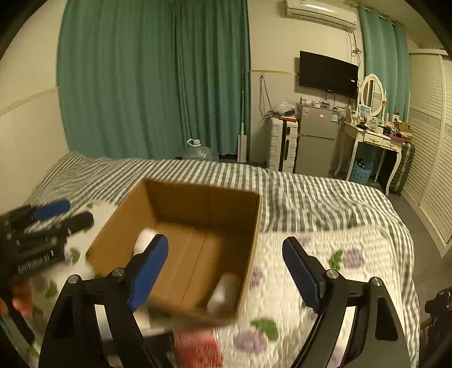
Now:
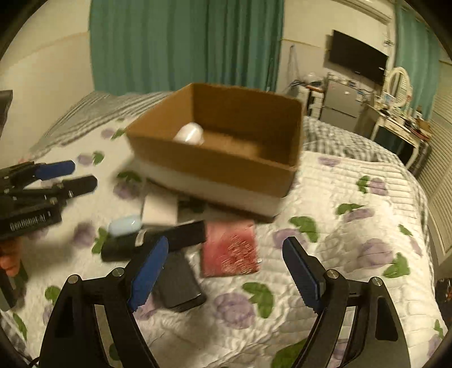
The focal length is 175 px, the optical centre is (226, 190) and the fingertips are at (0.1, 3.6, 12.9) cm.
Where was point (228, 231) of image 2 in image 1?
[194, 338]
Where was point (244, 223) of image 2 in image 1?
[207, 331]
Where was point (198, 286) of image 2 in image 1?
out of view
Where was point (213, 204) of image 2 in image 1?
[179, 311]
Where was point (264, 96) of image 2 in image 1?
[219, 190]
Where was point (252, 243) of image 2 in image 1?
[215, 346]
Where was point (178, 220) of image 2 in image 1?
[151, 326]
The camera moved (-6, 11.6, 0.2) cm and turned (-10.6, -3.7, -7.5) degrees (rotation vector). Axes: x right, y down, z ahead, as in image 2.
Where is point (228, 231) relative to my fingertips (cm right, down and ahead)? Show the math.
Same point in image 1: (194, 338)
Lens distortion: too large to triangulate
Depth ≈ 21.4 cm
Right of the camera ≈ 0.3 cm
Down from the camera ≈ 5.2 cm
From the fingertips = (right, down, depth) - fingertips = (0.3, 5.2, 21.4) - (0.1, 3.6, 12.9) = (0.2, 1.6, 8.5) cm
Between the fingers? no
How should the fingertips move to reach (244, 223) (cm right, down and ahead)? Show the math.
Same point in image 1: (207, 331)
Lens distortion: too large to triangulate
Depth ≈ 22.0 cm
Right of the camera ≈ 2.3 cm
Down from the camera ≈ 4.3 cm
From the fingertips = (right, down, depth) - fingertips = (2.3, 4.3, 22.0) - (0.1, 3.6, 12.9) = (2.2, 0.7, 9.1) cm
Between the fingers? no
